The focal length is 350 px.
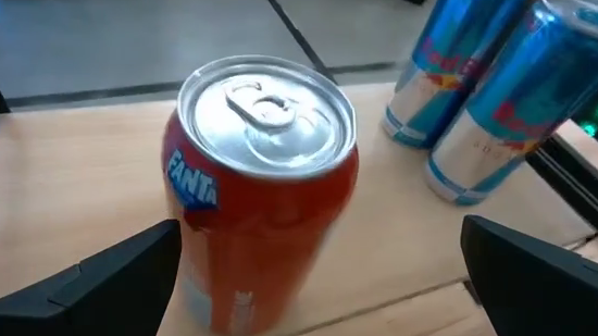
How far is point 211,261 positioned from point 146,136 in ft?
0.54

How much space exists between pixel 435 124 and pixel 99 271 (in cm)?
25.1

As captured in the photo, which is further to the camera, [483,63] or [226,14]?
[226,14]

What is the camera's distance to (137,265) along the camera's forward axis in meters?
0.08

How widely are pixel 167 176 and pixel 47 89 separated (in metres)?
1.92

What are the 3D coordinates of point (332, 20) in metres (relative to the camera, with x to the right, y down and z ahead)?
(0.234, -1.050, 2.533)

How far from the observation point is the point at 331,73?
6.831 feet

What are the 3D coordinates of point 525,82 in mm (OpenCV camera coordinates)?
(121, -46, 193)

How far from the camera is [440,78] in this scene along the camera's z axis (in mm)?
246

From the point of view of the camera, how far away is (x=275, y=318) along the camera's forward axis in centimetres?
16.7

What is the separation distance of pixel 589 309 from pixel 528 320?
0.02m

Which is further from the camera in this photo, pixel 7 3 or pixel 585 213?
pixel 7 3

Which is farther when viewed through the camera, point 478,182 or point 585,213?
point 585,213

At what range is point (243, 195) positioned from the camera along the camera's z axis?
94 millimetres

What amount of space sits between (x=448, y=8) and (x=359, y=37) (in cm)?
236.2

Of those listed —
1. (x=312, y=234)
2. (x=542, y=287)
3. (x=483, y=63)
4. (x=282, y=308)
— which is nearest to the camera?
(x=542, y=287)

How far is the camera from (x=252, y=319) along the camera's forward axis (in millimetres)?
153

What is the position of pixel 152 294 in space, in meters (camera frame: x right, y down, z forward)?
(-0.036, 0.031, 0.085)

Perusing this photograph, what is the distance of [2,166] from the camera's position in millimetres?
207

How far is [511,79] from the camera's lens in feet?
0.65

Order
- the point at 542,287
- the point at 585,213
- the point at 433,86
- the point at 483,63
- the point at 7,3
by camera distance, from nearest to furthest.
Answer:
1. the point at 542,287
2. the point at 483,63
3. the point at 433,86
4. the point at 585,213
5. the point at 7,3

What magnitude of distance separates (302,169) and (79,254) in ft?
0.50

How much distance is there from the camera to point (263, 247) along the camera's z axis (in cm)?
10.4
